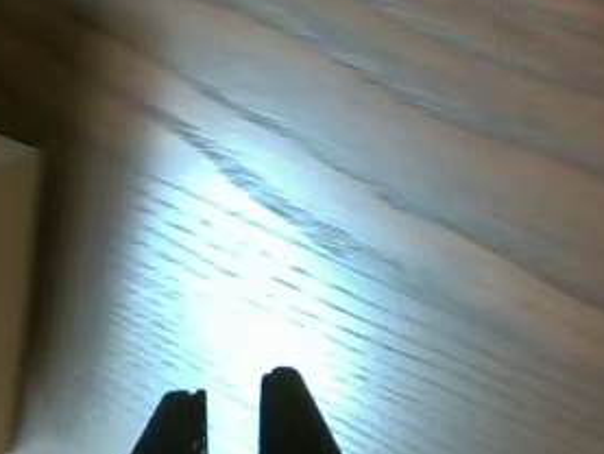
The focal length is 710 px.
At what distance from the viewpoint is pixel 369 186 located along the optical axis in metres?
0.187

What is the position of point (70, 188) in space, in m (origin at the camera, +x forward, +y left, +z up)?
(0.216, 0.073, 0.012)

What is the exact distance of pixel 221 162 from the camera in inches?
7.75

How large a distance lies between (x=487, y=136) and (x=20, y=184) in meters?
0.133

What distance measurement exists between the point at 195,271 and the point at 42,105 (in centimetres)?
6.9

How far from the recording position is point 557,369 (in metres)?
0.190

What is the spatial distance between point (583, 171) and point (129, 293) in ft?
0.440

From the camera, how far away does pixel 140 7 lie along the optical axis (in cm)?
18.7

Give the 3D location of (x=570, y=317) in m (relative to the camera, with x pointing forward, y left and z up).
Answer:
(0.184, -0.064, -0.022)

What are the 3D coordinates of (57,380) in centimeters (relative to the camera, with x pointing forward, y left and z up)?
(24.7, 8.7, -5.5)

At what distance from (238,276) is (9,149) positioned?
0.260 ft

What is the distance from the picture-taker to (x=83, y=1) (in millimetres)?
191

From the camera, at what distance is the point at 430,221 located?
18.5cm

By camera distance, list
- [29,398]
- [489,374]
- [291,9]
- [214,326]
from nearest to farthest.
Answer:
[291,9], [489,374], [214,326], [29,398]

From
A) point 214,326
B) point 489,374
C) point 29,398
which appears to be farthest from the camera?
point 29,398

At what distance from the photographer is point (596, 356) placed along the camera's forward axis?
0.186 meters

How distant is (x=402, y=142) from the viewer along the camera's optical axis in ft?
0.591

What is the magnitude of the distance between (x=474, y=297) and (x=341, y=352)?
0.135 ft

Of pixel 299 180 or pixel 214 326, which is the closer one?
pixel 299 180

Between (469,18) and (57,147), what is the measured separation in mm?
125

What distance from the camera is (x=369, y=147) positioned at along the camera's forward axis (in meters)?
0.183

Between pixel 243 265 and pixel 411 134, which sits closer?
pixel 411 134
